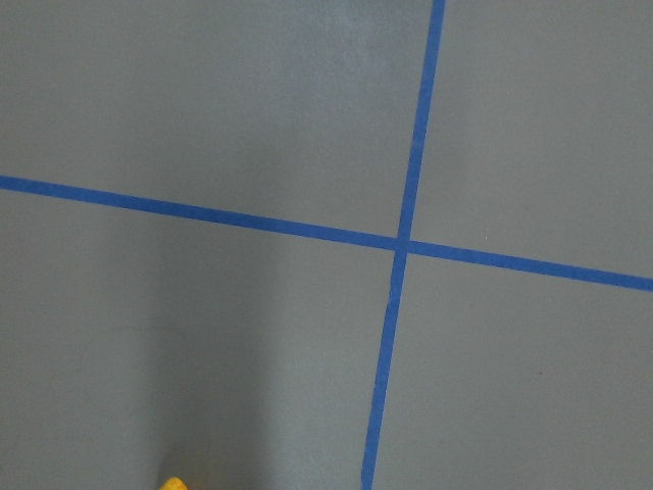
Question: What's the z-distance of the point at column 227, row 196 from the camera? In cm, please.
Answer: Somewhere near 38.0 cm.

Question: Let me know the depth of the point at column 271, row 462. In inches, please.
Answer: Its depth is about 14.9 in.

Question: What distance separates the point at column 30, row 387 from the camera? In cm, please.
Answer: Estimated at 36.9 cm.

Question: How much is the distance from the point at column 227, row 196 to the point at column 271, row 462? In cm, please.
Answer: Approximately 21.7 cm.

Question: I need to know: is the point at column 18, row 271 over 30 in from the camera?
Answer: no

